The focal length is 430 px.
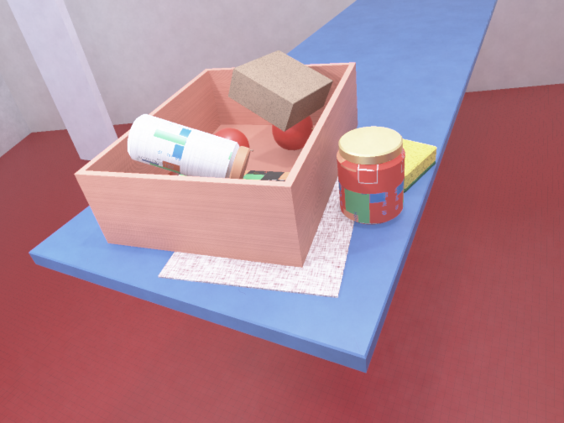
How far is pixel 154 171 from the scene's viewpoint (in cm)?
70.7

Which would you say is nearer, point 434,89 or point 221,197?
point 221,197

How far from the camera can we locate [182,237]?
1.862 ft

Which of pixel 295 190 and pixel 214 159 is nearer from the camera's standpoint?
pixel 295 190

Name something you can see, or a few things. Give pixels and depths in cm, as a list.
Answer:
- jar [185, 149]: 54.4 cm
- box [279, 89]: 66.2 cm

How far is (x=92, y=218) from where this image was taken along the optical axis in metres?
0.693

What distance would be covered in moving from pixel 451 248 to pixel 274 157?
1296mm

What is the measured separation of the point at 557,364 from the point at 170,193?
1.371m

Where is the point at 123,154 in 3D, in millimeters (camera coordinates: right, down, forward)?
(-235, -86, 632)

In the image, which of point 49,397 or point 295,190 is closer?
point 295,190

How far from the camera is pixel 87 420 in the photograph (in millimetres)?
1390

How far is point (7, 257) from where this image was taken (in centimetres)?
218.4

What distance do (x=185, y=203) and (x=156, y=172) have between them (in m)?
0.213

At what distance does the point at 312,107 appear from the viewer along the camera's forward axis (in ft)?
2.368

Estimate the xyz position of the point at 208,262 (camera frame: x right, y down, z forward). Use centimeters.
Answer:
(-9.7, 6.7, 56.4)

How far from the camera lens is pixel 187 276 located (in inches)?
21.52

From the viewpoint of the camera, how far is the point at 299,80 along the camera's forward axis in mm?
697

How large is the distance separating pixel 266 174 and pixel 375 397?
0.987 meters
